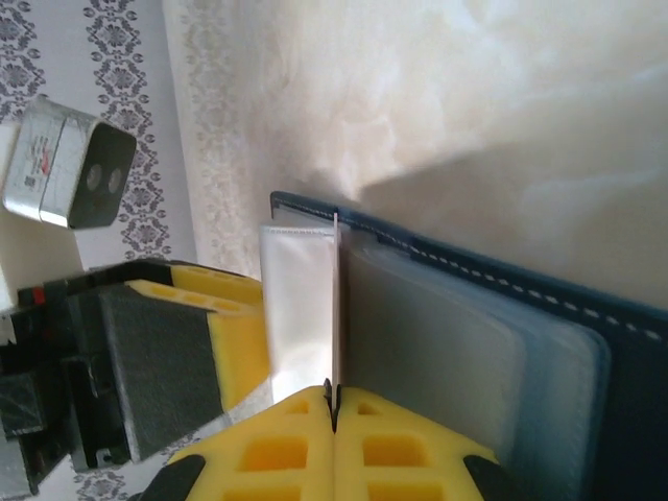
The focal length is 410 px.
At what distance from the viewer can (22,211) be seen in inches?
5.62

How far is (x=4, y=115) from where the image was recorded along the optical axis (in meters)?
0.57

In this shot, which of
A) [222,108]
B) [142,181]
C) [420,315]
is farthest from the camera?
[142,181]

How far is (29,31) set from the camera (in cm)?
56.6

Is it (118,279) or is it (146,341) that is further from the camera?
(118,279)

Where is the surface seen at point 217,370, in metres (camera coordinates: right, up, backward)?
(-0.039, -0.039, -0.138)

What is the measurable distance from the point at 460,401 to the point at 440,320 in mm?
16

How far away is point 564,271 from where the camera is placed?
65mm

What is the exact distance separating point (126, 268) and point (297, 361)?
9.8 cm

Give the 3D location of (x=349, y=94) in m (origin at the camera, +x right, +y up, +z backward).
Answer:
(0.004, 0.047, -0.120)

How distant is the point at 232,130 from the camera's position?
272 mm

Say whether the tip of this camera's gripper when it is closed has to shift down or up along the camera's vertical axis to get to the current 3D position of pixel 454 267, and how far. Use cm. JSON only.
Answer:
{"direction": "up", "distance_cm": 3.3}

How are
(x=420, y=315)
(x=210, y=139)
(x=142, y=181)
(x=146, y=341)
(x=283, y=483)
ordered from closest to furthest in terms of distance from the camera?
(x=283, y=483) → (x=420, y=315) → (x=146, y=341) → (x=210, y=139) → (x=142, y=181)

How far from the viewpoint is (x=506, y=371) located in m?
0.07

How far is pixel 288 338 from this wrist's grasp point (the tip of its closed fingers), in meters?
0.06

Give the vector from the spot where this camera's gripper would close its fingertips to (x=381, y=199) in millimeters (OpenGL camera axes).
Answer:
(12, 50, -19)

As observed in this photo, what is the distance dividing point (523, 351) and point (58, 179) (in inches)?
6.04

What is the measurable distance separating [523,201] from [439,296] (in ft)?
0.08

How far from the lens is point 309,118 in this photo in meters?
0.15

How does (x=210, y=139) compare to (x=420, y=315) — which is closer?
(x=420, y=315)

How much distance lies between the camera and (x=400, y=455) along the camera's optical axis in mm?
71

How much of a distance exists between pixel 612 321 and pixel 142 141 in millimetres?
701

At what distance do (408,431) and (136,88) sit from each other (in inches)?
27.67

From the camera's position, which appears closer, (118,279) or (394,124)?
(394,124)

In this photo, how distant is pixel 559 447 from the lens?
0.199ft

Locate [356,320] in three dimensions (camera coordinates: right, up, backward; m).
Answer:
(0.006, -0.019, -0.117)

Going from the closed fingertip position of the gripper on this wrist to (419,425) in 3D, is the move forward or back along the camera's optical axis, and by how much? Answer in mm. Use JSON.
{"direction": "back", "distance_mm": 21}
